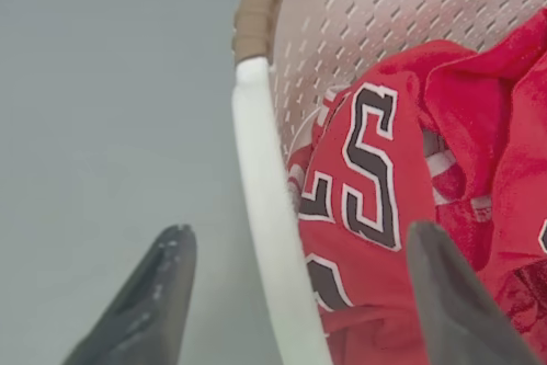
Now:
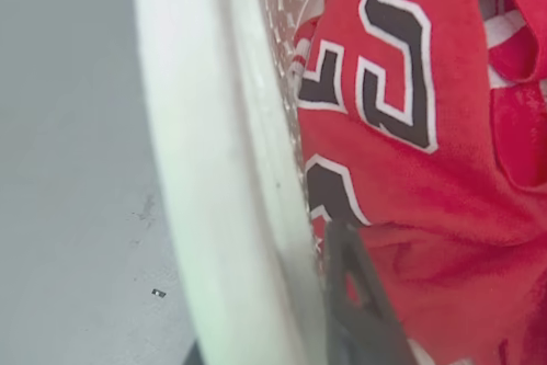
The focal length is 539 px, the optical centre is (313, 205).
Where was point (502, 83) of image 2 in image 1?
[444, 201]
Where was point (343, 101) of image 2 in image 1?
[332, 214]
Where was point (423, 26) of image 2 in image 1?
[388, 165]
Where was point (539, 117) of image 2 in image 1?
[472, 224]
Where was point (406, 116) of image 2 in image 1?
[378, 226]
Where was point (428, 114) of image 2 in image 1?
[393, 224]
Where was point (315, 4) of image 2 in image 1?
[303, 137]
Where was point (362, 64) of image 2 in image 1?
[346, 189]
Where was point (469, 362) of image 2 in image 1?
out of view
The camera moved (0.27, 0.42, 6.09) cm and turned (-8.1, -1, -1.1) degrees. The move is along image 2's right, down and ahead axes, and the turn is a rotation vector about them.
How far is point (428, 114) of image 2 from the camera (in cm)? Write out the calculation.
Same point in image 1: (393, 224)
Lens distortion: small
Corrected for the turn = (393, 224) rotated by (8.1, 1, 1.1) degrees = (403, 149)
Parallax in y = 149 - 114 = 35 px
Pixels from centre = 149 - 205 = -56 px
Depth = (focal length * move down - pixels from centre * move ahead) / parallax = (539 * 0.42 - (-56) * 6.09) / 35 = (226.38 - (-341.04)) / 35 = 567.42 / 35 = 16.2 cm
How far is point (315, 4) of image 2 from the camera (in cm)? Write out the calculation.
Same point in image 1: (303, 137)
Lens distortion: small
Corrected for the turn = (303, 137) rotated by (8.1, 1, 1.1) degrees = (314, 58)
Parallax in y = 58 - 4 = 54 px
Pixels from centre = 58 - 205 = -147 px
Depth = (focal length * move down - pixels from centre * move ahead) / parallax = (539 * 0.42 - (-147) * 6.09) / 54 = (226.38 - (-895.23)) / 54 = 1121.61 / 54 = 20.8 cm
